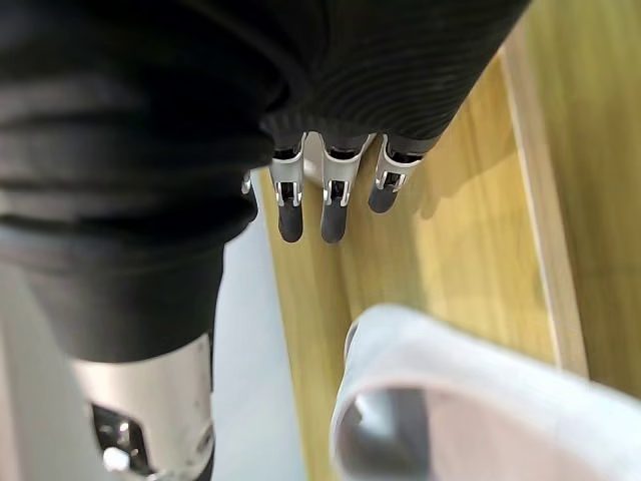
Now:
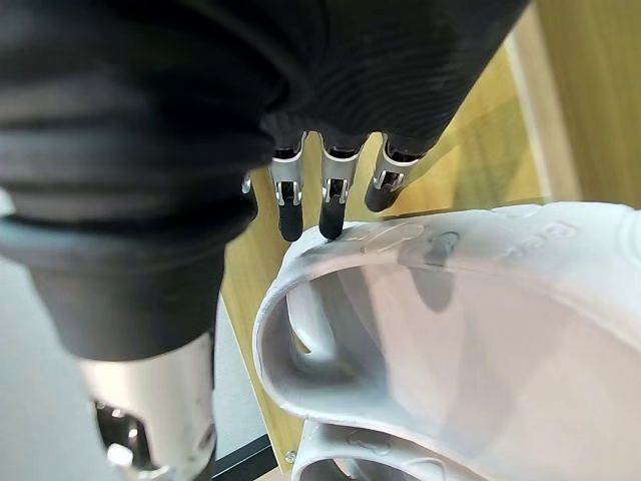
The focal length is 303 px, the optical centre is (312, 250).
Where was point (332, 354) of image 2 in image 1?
[382, 425]
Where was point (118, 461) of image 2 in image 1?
on the gripper
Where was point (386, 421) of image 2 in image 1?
out of view
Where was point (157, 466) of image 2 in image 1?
on the gripper
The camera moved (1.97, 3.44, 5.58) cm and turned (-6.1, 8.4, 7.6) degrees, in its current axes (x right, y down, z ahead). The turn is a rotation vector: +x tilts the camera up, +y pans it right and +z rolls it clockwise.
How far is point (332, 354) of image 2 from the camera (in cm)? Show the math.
In image 1: (382, 425)
Lens distortion: small
Without the rotation = (382, 425) rotated by (6.1, -8.4, -7.6) degrees = (353, 374)
Parallax in x = 353 − 332 = 21 px
Pixels from centre = 353 − 312 = 41 px
Depth = (focal length × move right − pixels from centre × move ahead) / parallax = (303 × 1.97 − 41 × 5.58) / 21 = (596.91 − 228.78) / 21 = 368.13 / 21 = 17.5 cm
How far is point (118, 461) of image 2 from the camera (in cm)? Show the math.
In image 1: it moves with the camera, so can't triangulate
Depth by eye ≈ 6.2 cm
